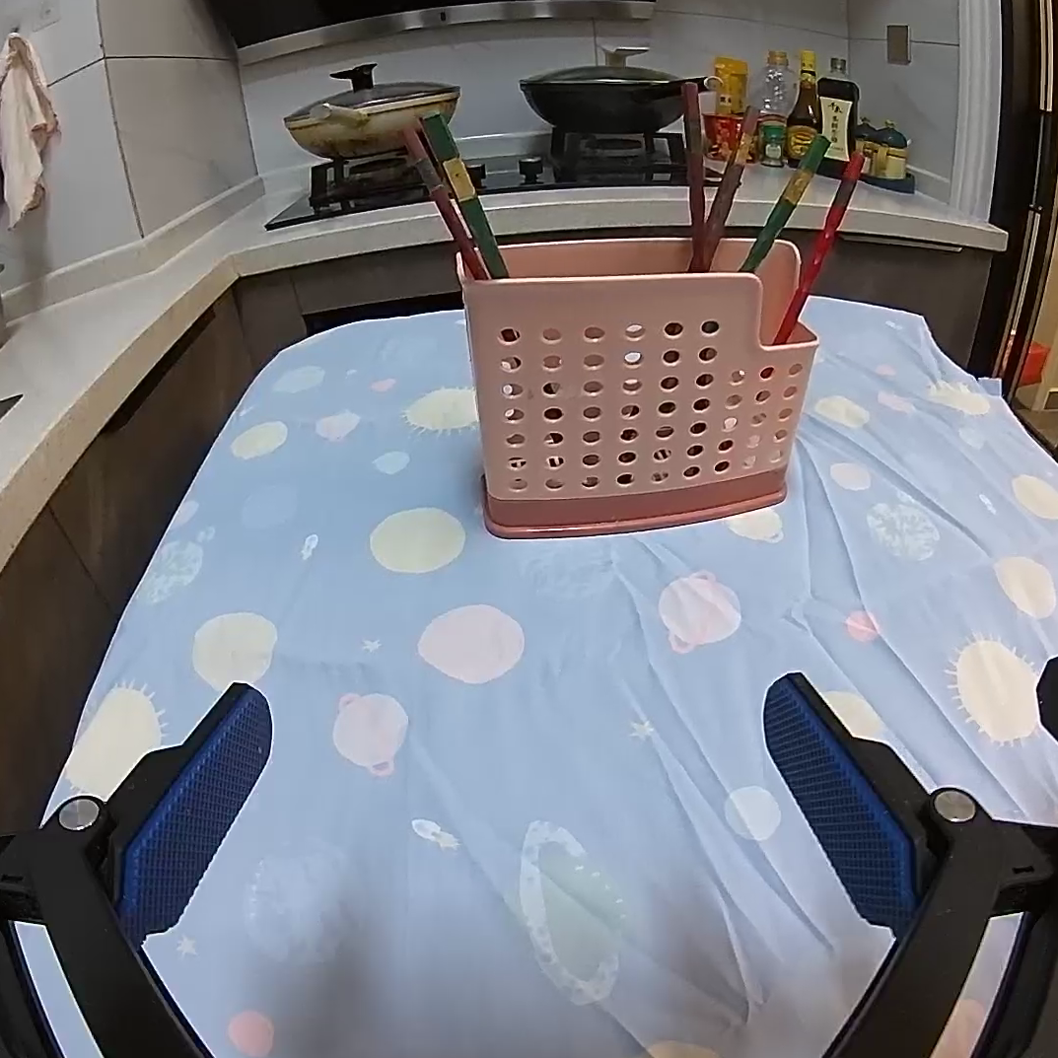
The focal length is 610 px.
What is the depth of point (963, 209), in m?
0.826
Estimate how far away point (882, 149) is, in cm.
90.9
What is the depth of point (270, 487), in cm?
38.4
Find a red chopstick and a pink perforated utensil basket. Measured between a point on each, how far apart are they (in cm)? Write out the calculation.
Red chopstick: at (853, 169), depth ~ 27.0 cm
Pink perforated utensil basket: at (639, 395), depth ~ 28.3 cm
Difference across the image ~ 19.6 cm
Depth difference = 28.3 - 27.0 = 1.3 cm
Straight-line distance = sqrt(difference across the image**2 + depth difference**2) = sqrt(19.6**2 + 1.3**2) = 19.6 cm
